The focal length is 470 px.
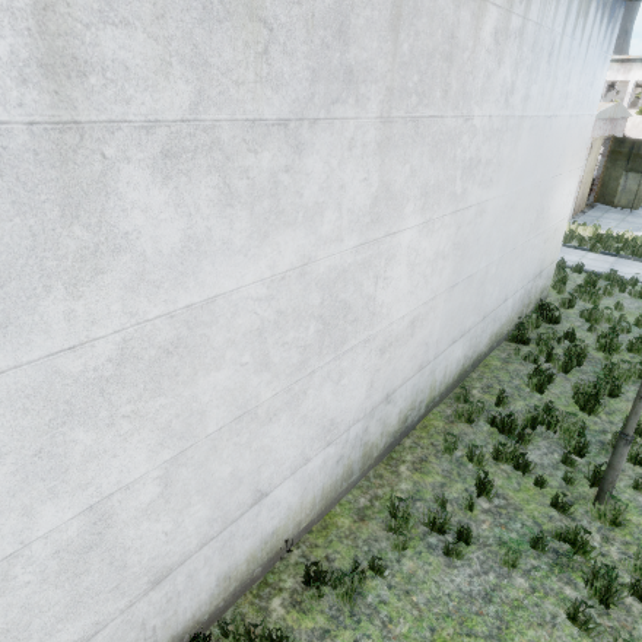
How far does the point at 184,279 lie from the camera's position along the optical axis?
3436 millimetres

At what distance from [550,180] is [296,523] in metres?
9.42

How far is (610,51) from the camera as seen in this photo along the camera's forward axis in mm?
11893

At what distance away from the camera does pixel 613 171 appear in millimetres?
28347

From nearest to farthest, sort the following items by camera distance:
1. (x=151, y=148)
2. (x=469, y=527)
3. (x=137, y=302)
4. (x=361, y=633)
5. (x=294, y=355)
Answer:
(x=151, y=148) → (x=137, y=302) → (x=294, y=355) → (x=361, y=633) → (x=469, y=527)

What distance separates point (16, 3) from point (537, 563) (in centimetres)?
777

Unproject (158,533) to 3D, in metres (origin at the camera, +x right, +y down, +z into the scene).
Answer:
(-1.45, 1.86, 4.15)

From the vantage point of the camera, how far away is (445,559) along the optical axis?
21.4 ft

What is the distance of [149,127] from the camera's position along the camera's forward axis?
279 centimetres

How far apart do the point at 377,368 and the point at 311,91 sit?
3.98 meters

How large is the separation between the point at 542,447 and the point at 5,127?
9032 millimetres

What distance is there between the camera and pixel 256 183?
3702 millimetres

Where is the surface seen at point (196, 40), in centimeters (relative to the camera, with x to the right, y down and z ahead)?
(-82, -184, 285)

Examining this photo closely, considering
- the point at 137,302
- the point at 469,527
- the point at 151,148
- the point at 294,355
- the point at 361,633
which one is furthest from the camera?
the point at 469,527

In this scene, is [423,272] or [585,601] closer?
[585,601]

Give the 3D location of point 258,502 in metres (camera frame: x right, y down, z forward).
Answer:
(-0.72, 2.01, 5.35)

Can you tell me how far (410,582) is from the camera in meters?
6.16

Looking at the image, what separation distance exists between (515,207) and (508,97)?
104 inches

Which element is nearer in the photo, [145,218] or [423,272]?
[145,218]

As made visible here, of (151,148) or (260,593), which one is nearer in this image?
(151,148)

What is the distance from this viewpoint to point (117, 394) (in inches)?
130

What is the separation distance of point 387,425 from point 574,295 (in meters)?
9.31

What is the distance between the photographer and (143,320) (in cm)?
326
